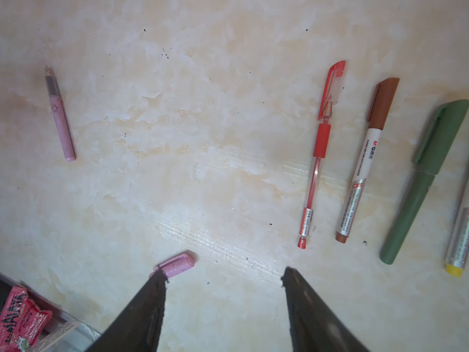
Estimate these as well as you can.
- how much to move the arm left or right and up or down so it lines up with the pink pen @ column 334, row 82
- right by 10.5 cm, up by 7.1 cm
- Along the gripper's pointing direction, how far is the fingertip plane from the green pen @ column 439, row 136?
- ~9.0 cm
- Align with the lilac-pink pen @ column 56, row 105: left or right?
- left
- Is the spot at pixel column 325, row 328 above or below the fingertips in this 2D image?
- below
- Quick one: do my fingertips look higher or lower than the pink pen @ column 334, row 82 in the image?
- lower
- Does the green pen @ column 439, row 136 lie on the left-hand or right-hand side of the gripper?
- right
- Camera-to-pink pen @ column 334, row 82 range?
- ~18.5 cm
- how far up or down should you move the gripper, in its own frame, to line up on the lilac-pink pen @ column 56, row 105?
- up by 3.9 cm
